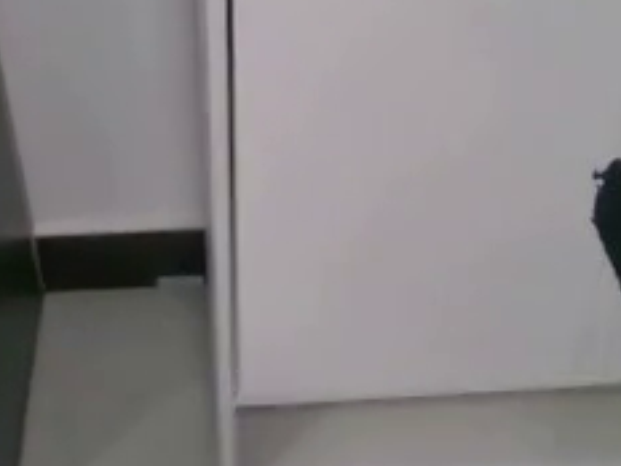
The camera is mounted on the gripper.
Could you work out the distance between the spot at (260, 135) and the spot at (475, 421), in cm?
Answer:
39.1 centimeters
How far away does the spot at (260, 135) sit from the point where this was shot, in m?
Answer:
0.467 meters
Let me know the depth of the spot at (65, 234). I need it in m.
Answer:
0.817 meters
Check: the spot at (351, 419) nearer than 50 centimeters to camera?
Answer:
no
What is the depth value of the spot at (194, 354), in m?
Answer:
0.812 meters
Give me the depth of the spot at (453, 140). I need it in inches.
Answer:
19.2 inches
